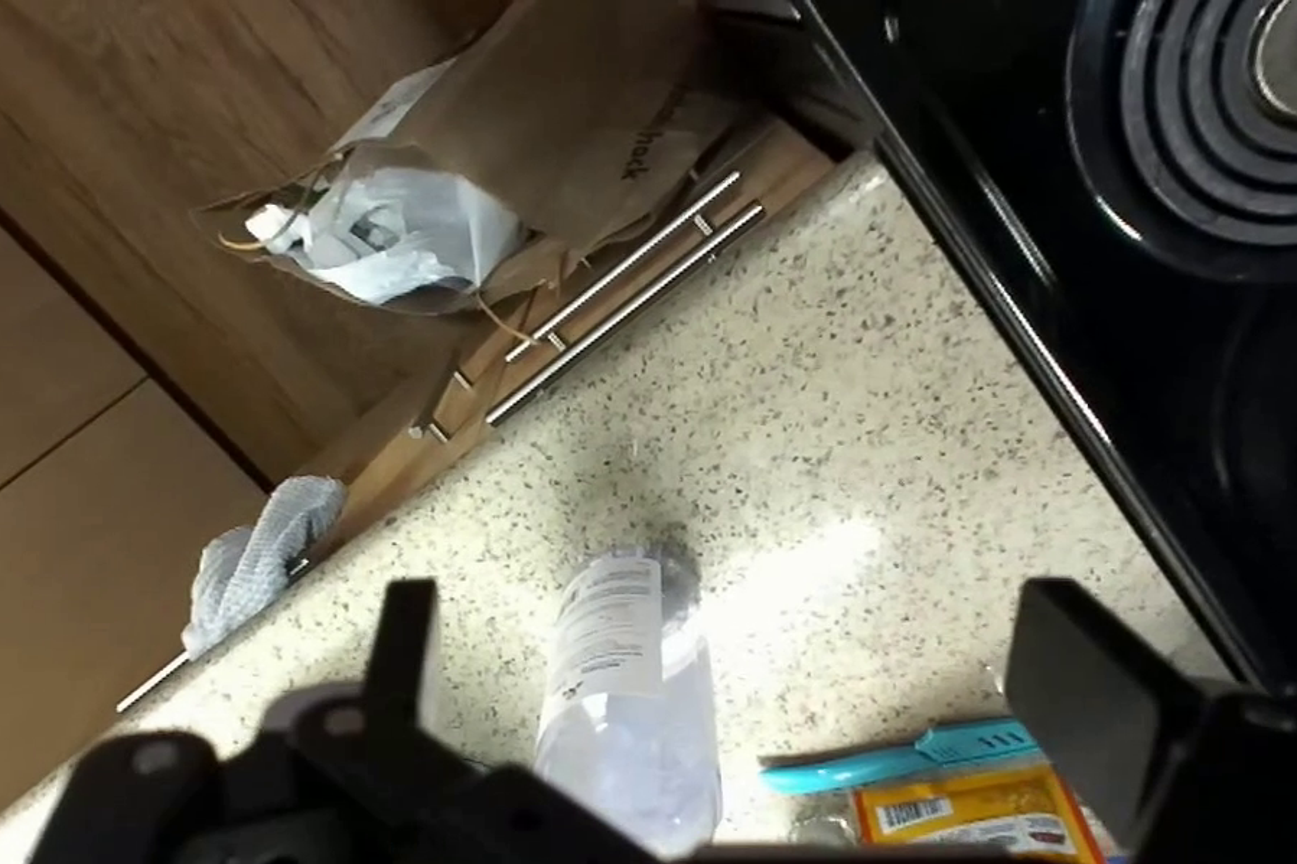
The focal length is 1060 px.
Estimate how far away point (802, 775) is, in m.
0.63
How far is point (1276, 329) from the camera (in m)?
0.45
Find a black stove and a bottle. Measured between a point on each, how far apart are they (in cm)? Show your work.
Black stove: pixel (1167, 156), depth: about 42.4 cm
Bottle: pixel (628, 701), depth: about 44.4 cm
Gap across the image: about 30.9 cm
Depth gap = 44.4 - 42.4 = 2.0 cm
Straight-line distance = sqrt(gap across the image^2 + depth gap^2) = sqrt(30.9^2 + 2.0^2) = 31.0 cm
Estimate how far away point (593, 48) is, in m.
0.91
